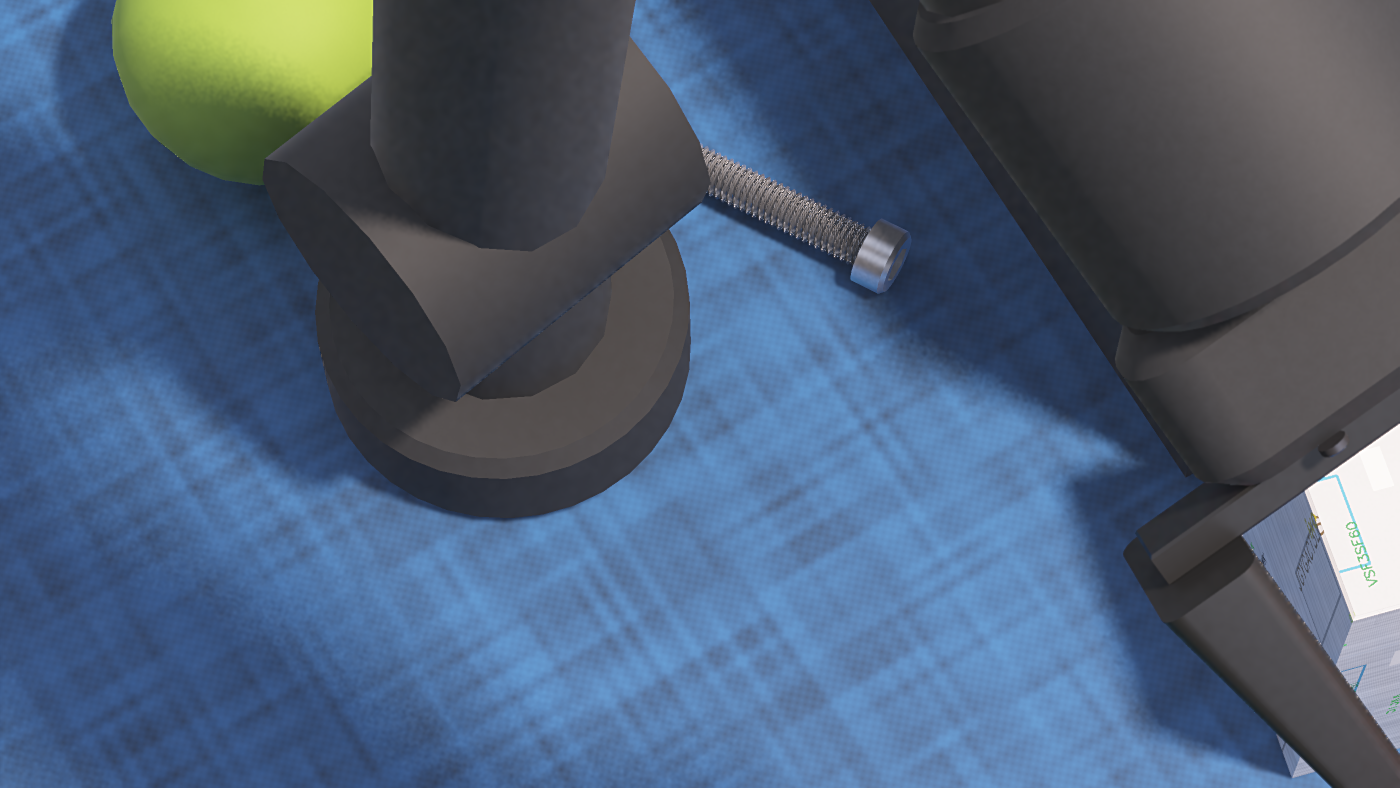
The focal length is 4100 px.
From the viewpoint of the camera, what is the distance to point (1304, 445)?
2.069ft

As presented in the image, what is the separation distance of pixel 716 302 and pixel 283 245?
0.390ft

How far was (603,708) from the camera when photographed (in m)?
1.06

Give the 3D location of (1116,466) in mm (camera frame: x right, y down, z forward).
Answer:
(110, 19, 1087)

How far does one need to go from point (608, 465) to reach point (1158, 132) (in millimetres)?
486

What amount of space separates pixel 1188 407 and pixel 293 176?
39.7cm

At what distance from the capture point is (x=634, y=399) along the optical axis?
3.471 ft

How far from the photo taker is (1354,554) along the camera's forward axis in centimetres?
95.1

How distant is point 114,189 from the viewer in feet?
3.68

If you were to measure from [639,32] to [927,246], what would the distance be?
10.3 cm

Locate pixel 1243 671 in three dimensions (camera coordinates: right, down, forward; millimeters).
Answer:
(84, 43, 634)

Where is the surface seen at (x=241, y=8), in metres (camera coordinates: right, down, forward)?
(-0.119, -0.100, 1.061)

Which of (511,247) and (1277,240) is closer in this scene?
(1277,240)

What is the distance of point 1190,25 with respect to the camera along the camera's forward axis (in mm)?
588

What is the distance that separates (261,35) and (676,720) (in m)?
0.21

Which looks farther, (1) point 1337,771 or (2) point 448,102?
(2) point 448,102

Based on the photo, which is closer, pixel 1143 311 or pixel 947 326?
pixel 1143 311

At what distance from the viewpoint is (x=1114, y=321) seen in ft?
3.53

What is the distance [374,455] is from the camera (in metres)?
1.07

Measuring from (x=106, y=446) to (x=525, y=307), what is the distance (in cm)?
16.3

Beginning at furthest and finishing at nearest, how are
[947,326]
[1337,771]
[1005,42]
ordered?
[947,326] → [1337,771] → [1005,42]

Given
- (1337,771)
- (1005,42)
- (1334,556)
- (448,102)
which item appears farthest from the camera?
(1334,556)

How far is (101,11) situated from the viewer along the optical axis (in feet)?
3.76
